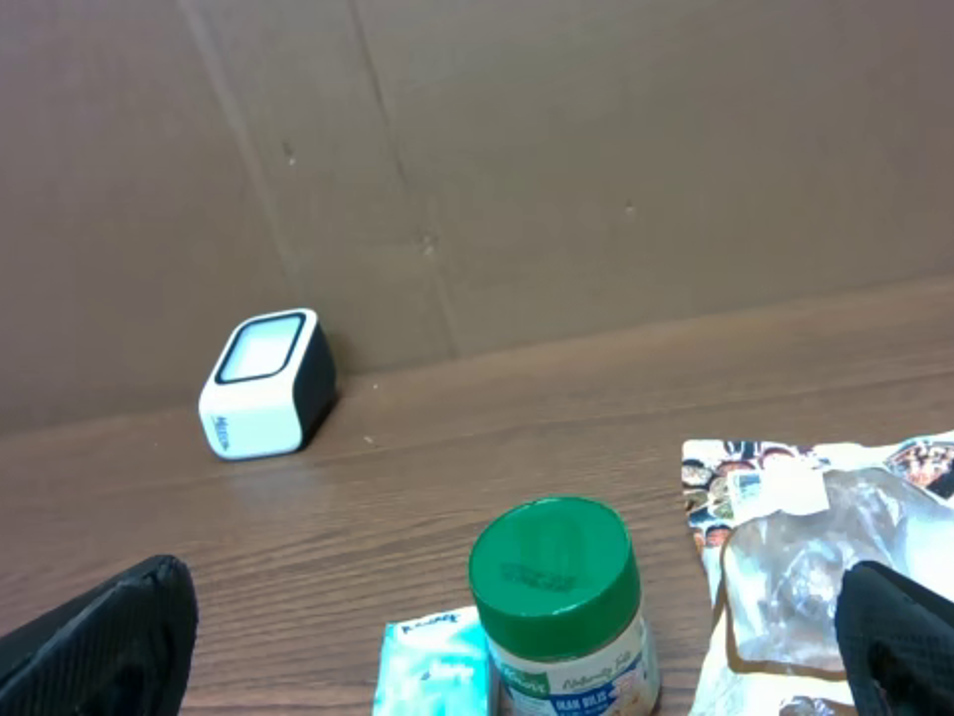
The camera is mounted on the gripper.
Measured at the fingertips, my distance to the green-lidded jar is 6 inches.
